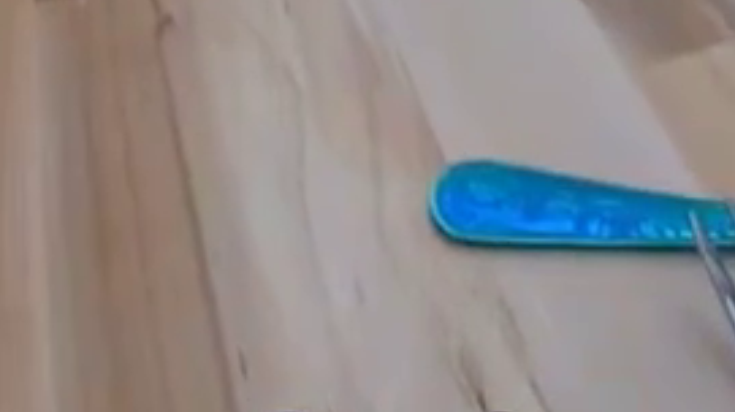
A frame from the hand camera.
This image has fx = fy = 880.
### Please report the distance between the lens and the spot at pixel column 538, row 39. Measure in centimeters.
20.8 cm

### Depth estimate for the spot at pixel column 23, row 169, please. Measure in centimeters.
20.1 cm

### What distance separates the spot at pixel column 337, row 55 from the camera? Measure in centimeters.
21.3 cm

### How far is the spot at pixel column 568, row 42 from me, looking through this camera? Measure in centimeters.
20.6 cm

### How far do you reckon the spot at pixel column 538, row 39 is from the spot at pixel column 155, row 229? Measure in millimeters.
96 mm

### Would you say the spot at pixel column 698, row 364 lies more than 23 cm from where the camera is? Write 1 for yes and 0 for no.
0

